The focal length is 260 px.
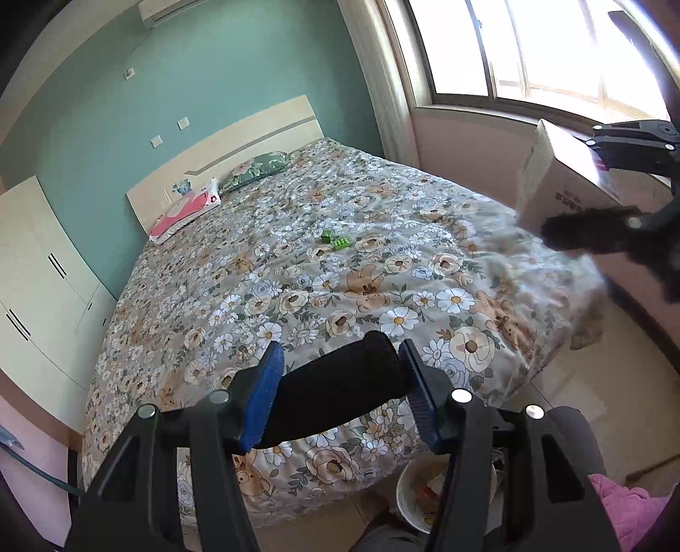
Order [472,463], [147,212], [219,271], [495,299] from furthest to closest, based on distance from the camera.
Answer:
[147,212] → [219,271] → [495,299] → [472,463]

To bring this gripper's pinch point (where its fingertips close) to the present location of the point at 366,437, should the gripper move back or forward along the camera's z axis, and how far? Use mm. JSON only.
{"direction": "forward", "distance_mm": 262}

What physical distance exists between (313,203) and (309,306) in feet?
2.088

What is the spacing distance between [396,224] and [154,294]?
1.141 meters

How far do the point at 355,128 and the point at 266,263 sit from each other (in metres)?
1.889

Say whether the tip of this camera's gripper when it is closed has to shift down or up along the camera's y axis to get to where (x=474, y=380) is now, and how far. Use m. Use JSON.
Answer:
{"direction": "down", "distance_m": 0.140}

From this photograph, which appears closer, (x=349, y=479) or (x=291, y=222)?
(x=349, y=479)

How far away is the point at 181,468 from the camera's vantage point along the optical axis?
372 millimetres

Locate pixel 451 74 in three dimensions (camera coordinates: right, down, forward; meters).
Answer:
(0.770, -1.472, 1.286)

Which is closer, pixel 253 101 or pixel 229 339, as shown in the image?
pixel 229 339

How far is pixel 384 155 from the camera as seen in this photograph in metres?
2.204

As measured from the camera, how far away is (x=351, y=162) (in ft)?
4.489

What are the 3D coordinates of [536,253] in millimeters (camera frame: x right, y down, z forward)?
(496, -74, 534)

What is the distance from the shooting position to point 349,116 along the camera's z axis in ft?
6.683

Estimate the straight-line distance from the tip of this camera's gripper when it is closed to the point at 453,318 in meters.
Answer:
0.415

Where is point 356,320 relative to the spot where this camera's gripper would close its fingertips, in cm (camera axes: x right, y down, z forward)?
(2.8, 4.8, 43.3)

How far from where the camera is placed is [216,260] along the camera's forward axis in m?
1.027

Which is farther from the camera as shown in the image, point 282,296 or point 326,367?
point 282,296

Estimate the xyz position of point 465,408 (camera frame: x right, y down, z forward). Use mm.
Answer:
(37, 39, 66)

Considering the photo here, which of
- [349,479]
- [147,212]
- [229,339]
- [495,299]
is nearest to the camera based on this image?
[349,479]

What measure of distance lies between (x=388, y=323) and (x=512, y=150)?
4.306 ft

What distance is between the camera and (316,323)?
59.6 centimetres

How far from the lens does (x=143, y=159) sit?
5.030 feet

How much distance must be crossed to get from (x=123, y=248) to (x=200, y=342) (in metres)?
2.111

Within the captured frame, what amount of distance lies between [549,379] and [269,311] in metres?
1.057

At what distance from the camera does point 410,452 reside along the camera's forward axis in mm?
396

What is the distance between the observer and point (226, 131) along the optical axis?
1.710 m
